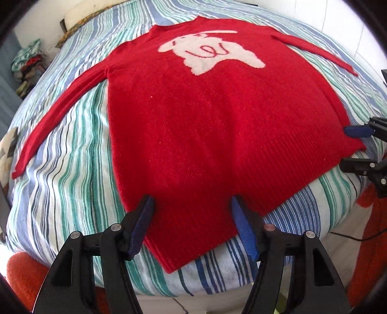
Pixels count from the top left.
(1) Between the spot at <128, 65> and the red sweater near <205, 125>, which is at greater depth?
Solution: the spot at <128, 65>
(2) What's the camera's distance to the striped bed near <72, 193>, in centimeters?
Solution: approx. 11.4 cm
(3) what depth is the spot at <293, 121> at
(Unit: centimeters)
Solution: approx. 11.7 cm
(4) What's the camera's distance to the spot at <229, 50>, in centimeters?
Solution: approx. 18.9 cm
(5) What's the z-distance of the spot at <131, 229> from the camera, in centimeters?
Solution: approx. 7.0 cm
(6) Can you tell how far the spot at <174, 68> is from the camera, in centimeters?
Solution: approx. 17.6 cm
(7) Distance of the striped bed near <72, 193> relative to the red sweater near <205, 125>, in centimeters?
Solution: approx. 14.9 cm
